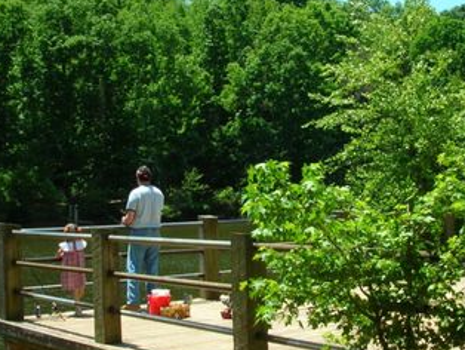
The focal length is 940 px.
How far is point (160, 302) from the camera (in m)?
9.414
